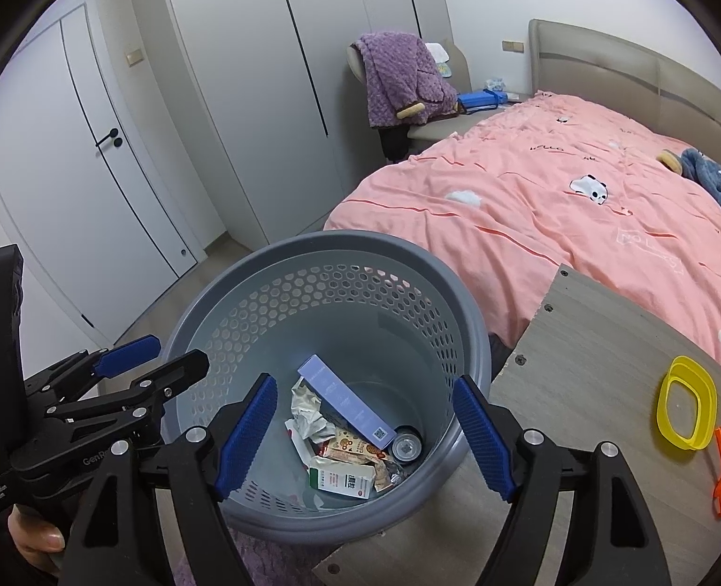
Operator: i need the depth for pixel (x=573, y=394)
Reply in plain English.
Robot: Pixel (x=573, y=394) has a depth from the camera of 14.6 cm.
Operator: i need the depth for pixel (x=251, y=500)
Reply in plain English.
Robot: Pixel (x=251, y=500) has a depth from the camera of 15.1 cm.
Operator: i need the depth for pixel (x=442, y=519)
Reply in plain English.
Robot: Pixel (x=442, y=519) has a depth from the camera of 12.0 cm.
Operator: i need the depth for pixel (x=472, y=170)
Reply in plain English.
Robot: Pixel (x=472, y=170) has a depth from the camera of 51.6 cm.
